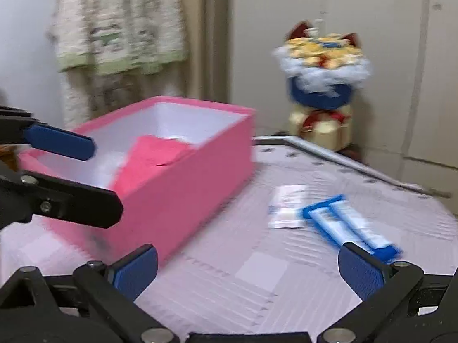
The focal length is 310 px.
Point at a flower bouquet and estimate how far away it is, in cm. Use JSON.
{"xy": [321, 81], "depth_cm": 77.0}
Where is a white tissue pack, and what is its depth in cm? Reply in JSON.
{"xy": [288, 206], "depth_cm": 41.1}
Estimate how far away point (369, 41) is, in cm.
90.5
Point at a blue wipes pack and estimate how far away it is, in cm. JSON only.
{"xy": [350, 225], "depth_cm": 37.2}
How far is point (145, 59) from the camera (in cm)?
115.4
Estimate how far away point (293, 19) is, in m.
0.978
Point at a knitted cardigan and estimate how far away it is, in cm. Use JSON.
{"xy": [120, 3], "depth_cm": 96.2}
